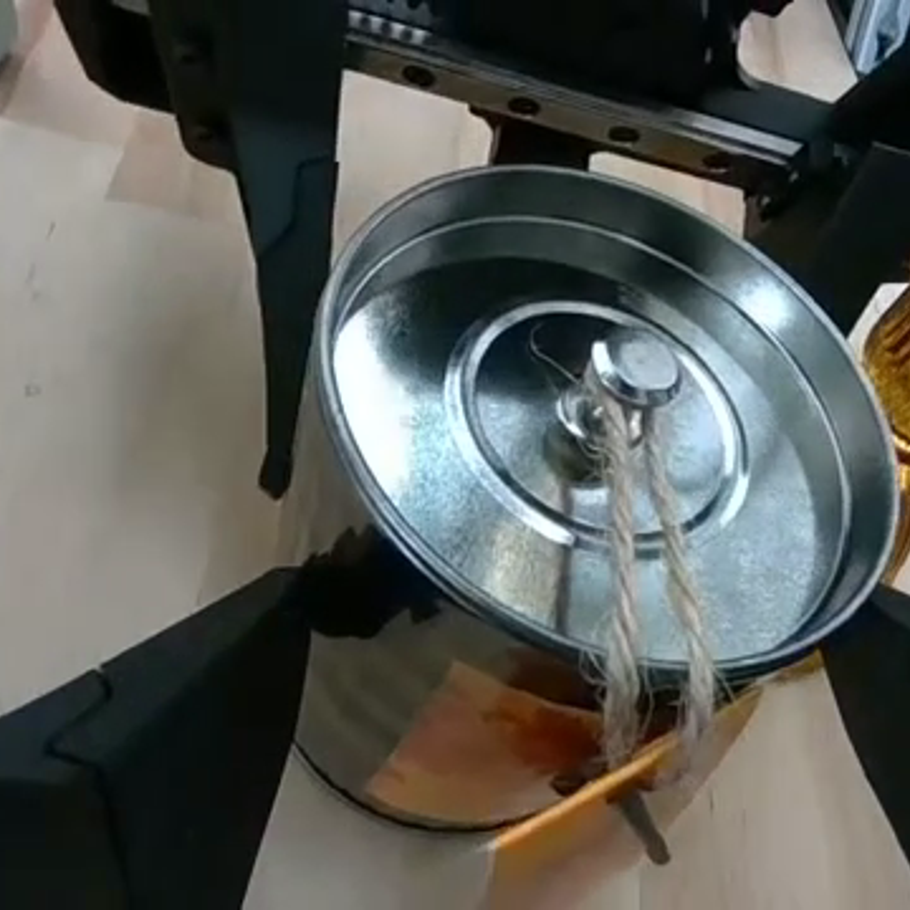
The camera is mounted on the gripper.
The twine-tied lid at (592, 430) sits 0.9 inches from the gripper's fingertips.
